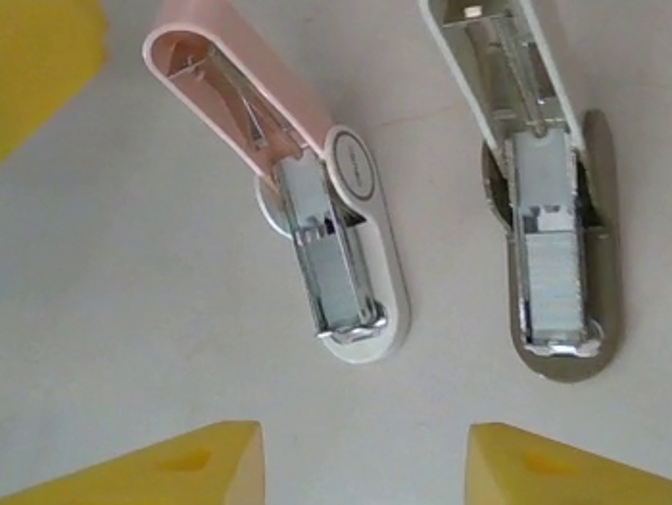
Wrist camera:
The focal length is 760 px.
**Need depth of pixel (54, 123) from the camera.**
About 30.1 cm.

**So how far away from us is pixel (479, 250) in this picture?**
About 20.8 cm.

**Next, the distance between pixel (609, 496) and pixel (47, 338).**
About 26.4 cm.

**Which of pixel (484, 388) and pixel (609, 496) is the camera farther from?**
Pixel (484, 388).

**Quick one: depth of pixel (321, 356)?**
About 23.3 cm.

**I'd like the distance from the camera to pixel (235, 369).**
About 24.9 cm.

